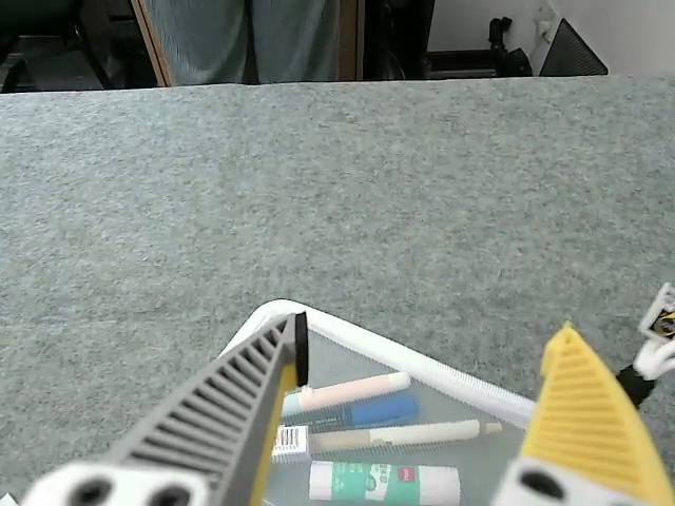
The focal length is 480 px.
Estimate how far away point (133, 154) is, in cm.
45.7
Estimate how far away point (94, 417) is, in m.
0.301
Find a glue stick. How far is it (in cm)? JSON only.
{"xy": [425, 485], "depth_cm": 26.4}
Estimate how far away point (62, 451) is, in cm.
28.8
